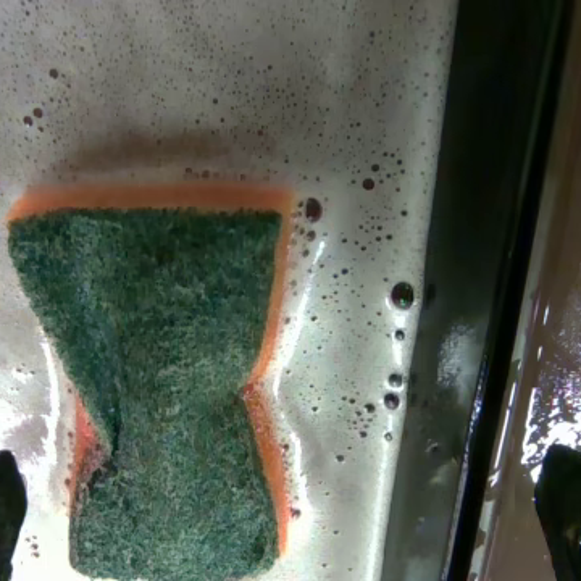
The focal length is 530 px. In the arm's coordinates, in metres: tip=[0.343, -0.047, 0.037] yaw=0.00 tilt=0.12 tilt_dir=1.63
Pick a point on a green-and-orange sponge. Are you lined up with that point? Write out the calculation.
Green-and-orange sponge: at (170, 370)
Where the gripper would land: (281, 394)
Error right in the image ≈ -0.021 m
Error up in the image ≈ 0.015 m
Image right, in the arm's axes = (cos(yaw), sin(yaw)) = (cos(0.00), sin(0.00)) = (1.000, 0.000)
Image up, in the arm's axes = (-sin(yaw), cos(yaw)) = (0.000, 1.000)
Move = error right × image right + error up × image up = -0.021 × (1.000, 0.000) + 0.015 × (0.000, 1.000) = (-0.021, 0.015) m
Goal = tip + move = (0.343, -0.047) + (-0.021, 0.015) = (0.322, -0.032) m
Distance to move = √((-0.021)² + 0.015²) = 0.026 m
Lined up (within 0.02 m)? 0.026 ≥ 0.02, so no
